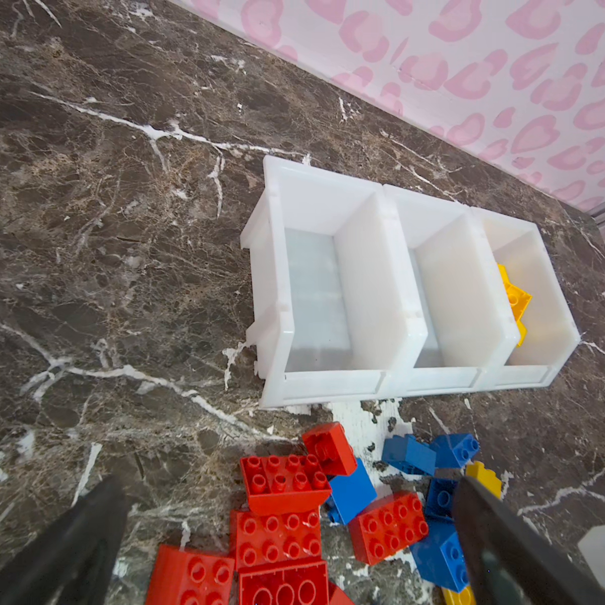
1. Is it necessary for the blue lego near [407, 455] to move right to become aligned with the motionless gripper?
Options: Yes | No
No
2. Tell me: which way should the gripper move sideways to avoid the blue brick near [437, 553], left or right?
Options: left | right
left
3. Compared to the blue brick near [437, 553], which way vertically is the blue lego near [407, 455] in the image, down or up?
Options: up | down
up
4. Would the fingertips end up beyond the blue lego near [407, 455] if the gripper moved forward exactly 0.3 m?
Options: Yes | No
Yes
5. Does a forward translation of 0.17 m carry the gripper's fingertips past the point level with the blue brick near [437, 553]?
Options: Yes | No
Yes
